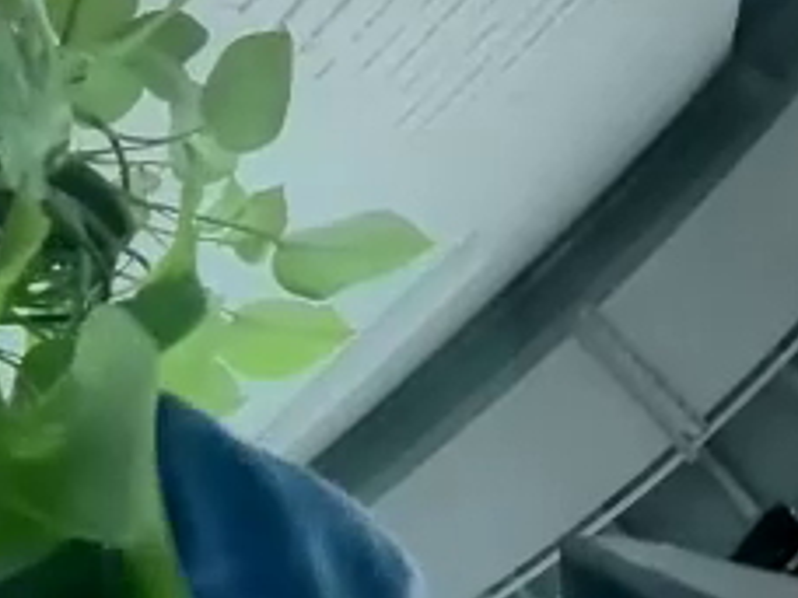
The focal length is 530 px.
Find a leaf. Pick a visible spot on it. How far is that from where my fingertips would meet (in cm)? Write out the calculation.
Where the fingertips would meet: pixel (375, 532), depth ~ 11.0 cm
Leaf: pixel (320, 264), depth ~ 52.9 cm
Forward = object depth - fingertip depth = 52.9 - 11.0 = 41.9 cm
Right of the fingertips ~ -2.7 cm
Down from the fingertips ~ -8.0 cm
Total distance = sqrt(forward**2 + right**2 + down**2) = sqrt(41.9**2 + (-2.7)**2 + (-8.0)**2) = 42.7 cm
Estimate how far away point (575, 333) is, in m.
1.826
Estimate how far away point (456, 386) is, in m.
2.364
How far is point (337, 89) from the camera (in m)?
0.940
